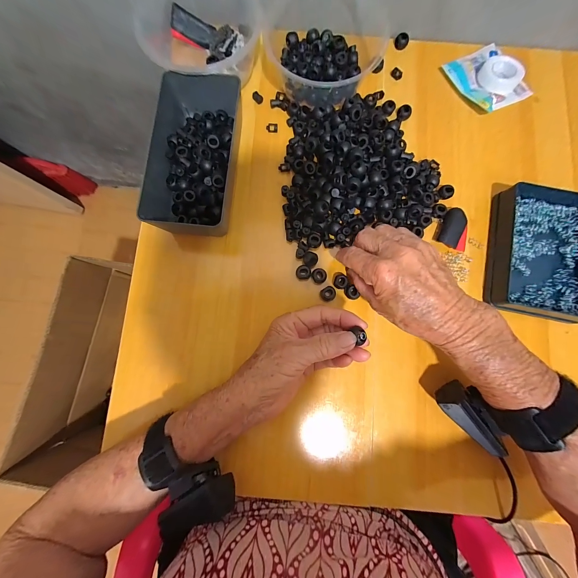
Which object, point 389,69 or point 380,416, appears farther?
point 389,69

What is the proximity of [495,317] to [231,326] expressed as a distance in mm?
255

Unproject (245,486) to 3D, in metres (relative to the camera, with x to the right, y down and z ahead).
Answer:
(-0.047, 0.213, 0.267)

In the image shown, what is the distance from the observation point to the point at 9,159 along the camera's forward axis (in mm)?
701

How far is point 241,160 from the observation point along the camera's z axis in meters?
0.324

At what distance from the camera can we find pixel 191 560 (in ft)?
0.698

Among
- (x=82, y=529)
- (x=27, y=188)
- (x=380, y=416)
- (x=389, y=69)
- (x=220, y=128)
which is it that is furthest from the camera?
(x=27, y=188)

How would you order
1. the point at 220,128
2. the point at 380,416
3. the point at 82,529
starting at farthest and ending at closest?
1. the point at 220,128
2. the point at 380,416
3. the point at 82,529

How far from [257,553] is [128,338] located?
9.60 inches

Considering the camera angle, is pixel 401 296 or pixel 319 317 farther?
pixel 319 317

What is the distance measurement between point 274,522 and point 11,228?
47.17 inches

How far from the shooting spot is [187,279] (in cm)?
29.8

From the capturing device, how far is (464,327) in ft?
0.676

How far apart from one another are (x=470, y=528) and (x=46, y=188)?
4.157ft

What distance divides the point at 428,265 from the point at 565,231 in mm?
241

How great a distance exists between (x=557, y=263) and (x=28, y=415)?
901 mm

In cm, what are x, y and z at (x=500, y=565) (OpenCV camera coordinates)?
(23.7, 31.0, 27.8)

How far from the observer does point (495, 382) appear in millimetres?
201

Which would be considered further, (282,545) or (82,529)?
(282,545)

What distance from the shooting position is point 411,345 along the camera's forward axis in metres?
0.290

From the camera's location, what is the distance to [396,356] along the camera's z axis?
291 millimetres

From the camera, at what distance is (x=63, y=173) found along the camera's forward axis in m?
0.791

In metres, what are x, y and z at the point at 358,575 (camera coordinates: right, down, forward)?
(0.058, 0.240, 0.208)
